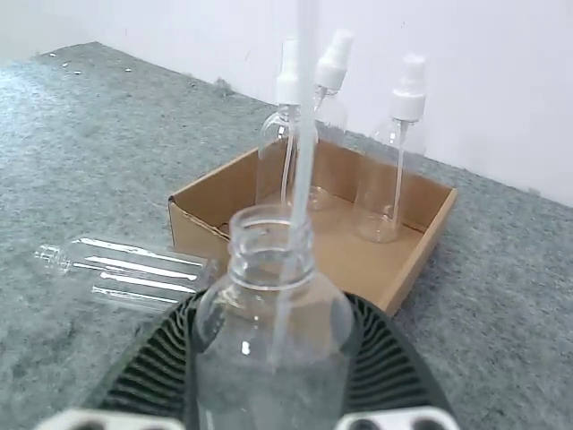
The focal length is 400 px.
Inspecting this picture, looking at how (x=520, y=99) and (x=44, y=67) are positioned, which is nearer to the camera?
(x=520, y=99)

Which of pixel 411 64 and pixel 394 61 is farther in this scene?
pixel 394 61

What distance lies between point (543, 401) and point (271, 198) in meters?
0.241

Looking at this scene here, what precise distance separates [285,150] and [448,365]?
0.628 ft

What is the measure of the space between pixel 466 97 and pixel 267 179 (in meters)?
0.273

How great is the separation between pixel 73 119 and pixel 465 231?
452 mm

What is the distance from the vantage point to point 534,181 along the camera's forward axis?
469mm

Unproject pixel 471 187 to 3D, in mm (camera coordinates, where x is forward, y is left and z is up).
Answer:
(438, -191, 30)

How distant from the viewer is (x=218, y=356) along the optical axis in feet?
0.316

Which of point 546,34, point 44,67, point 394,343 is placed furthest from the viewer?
point 44,67

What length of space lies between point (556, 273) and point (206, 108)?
0.438m

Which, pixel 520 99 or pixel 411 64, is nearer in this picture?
pixel 411 64

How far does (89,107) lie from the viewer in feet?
1.675

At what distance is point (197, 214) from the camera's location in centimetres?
32.2

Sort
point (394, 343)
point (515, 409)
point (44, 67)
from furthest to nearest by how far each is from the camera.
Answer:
point (44, 67)
point (515, 409)
point (394, 343)

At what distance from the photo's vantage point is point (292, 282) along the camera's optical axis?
3.81 inches

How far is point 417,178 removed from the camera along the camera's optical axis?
1.171 ft

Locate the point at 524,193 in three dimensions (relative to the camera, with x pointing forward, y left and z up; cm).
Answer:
(43.0, -24.3, 2.3)

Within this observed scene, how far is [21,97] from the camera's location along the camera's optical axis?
51.8 centimetres

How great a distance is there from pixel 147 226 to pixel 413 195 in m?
0.235

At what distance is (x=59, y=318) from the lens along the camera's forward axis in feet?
0.842

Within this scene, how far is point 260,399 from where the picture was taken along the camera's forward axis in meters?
0.096

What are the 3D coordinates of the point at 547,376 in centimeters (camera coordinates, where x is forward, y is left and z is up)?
(26.1, -16.3, -10.4)
